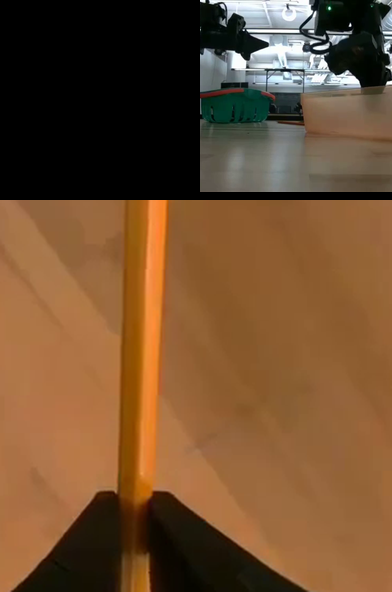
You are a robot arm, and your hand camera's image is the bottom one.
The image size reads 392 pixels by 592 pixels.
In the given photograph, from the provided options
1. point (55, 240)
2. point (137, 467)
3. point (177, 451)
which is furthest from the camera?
point (177, 451)

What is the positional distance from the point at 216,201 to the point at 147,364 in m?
0.050

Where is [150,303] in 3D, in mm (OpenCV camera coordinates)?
(-8, -17, 94)

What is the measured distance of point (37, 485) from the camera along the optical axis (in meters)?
0.148

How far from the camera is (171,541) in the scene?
0.266ft

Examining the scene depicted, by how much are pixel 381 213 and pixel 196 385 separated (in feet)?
0.186

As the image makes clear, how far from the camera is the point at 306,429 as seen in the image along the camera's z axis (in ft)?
0.475

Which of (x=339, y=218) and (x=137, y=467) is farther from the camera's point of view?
(x=339, y=218)

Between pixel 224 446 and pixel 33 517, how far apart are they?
62 millimetres

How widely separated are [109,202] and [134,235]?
0.037 m

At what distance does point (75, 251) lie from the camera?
125mm

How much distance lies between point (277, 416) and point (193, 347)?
0.030 m

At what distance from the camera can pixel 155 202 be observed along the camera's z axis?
9.1 cm

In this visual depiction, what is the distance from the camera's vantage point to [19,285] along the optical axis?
5.01 inches

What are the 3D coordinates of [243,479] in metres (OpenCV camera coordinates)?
(0.013, 0.024, 0.149)

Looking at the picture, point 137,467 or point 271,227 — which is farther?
point 271,227

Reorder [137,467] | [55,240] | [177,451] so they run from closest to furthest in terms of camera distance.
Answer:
1. [137,467]
2. [55,240]
3. [177,451]

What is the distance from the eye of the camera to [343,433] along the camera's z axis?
0.146 meters

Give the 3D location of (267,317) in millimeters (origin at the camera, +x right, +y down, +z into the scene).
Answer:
(17, -19, 134)

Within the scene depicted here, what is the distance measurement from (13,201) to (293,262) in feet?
0.225

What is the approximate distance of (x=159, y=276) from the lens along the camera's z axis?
0.094 metres

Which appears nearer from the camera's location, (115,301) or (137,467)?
(137,467)

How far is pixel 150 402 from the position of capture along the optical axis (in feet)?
0.321
